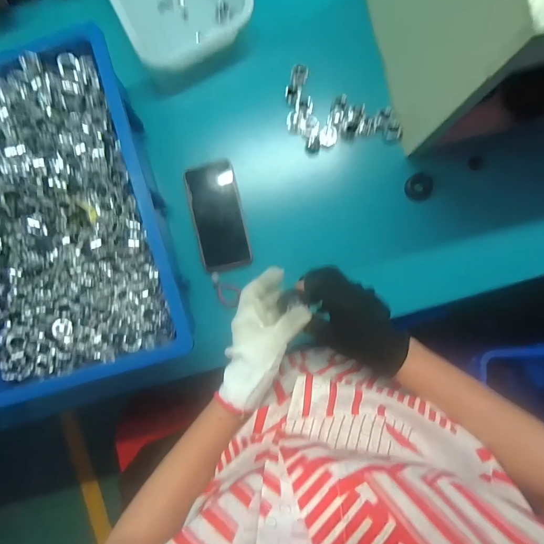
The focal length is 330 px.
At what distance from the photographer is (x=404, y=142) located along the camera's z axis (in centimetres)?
54.0

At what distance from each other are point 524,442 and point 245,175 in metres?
0.48

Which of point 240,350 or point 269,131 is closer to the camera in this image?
point 240,350

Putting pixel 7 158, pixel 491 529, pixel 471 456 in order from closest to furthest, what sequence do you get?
pixel 491 529
pixel 471 456
pixel 7 158

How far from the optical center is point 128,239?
1.530ft

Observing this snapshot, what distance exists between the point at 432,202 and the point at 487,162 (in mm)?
96

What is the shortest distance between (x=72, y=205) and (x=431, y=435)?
0.55 m

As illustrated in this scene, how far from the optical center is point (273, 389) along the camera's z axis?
0.39 m

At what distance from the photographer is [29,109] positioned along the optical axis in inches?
18.25

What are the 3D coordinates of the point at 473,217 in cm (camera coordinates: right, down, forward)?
(32.8, -8.9, 56.1)

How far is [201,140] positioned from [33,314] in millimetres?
388

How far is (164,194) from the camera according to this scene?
54.9cm

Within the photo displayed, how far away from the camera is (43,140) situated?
0.47 m

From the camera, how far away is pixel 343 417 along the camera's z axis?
0.33 meters

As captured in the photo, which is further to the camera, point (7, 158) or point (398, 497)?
point (7, 158)

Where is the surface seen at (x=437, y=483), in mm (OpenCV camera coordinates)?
(110, 142, 223)

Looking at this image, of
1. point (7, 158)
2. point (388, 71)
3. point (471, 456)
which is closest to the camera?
point (471, 456)

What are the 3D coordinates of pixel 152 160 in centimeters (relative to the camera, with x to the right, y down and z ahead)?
(-20.0, -18.4, 55.1)

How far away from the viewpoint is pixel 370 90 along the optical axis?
54.9 centimetres

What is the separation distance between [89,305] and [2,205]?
0.19 metres

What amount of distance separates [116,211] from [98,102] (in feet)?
0.48

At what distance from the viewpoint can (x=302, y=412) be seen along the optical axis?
0.33 metres
